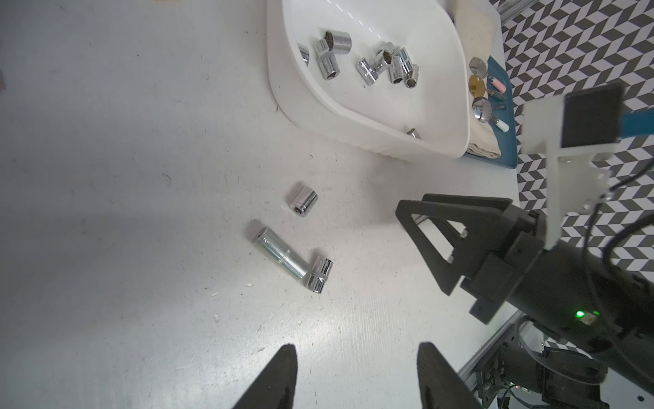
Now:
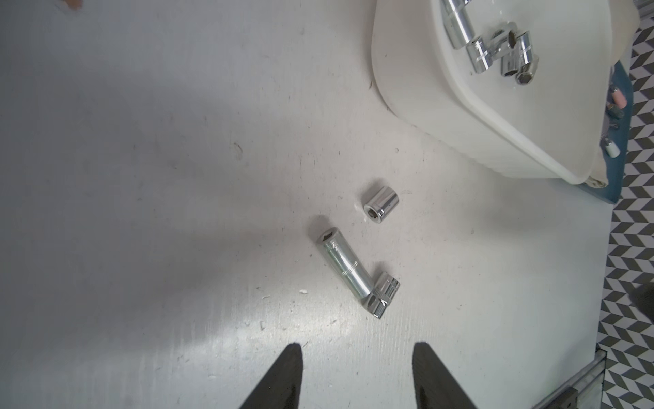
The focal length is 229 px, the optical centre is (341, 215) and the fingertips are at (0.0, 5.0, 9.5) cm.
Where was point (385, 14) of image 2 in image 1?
[272, 56]
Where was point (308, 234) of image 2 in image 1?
[244, 236]
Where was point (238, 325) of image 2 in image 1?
[194, 322]
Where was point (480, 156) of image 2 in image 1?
[381, 150]
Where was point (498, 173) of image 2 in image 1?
[403, 160]
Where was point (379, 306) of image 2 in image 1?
[317, 283]
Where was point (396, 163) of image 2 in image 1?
[313, 167]
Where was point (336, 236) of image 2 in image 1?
[266, 232]
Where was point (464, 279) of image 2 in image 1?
[395, 250]
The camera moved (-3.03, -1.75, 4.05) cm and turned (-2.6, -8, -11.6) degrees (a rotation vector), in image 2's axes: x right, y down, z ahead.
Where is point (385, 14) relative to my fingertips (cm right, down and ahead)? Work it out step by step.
Same point in image 1: (272, 56)
Lens distortion: small
With the camera's turn undone = (272, 56) rotated by (2.6, 8, 11.6) degrees = (338, 36)
Shift in x = 338 - 385 = -47 px
Pixels from centre = 338 - 341 = -3 px
Depth = (focal length * move right - pixels from centre * move ahead) / shift = (229 * (-3.03) - (-3) * 4.05) / (-47) = (-693.87 - (-12.15)) / (-47) = -681.72 / (-47) = 14.5 cm
Right of the camera ≈ 2.8 cm
Down from the camera ≈ -11.9 cm
From the fingertips = (right, down, depth) - fingertips = (2.8, -11.9, 14.5) - (0.0, 5.0, 9.5) = (2.8, -16.9, 5.0) cm
Would the fingertips close on that exact spot? no
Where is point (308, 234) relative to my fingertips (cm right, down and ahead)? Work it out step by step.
Same point in image 1: (244, 236)
Lens distortion: small
With the camera's turn undone = (244, 236) rotated by (2.6, 8, 11.6) degrees = (279, 209)
Shift in x = 279 - 308 = -29 px
Pixels from centre = 279 - 341 = -62 px
Depth = (focal length * move right - pixels from centre * move ahead) / shift = (229 * (-3.03) - (-62) * 4.05) / (-29) = (-693.87 - (-251.1)) / (-29) = -442.77 / (-29) = 15.3 cm
Right of the camera = (x - centre x) * depth / focal length = (308 - 341) * 15.3 / 229 = -2.2 cm
Down from the camera = (y - centre y) * depth / focal length = (234 - 215) * 15.3 / 229 = 1.3 cm
From the fingertips = (right, down, depth) - fingertips = (-2.2, 1.3, 15.3) - (0.0, 5.0, 9.5) = (-2.2, -3.7, 5.8) cm
Would the fingertips close on that exact spot? no
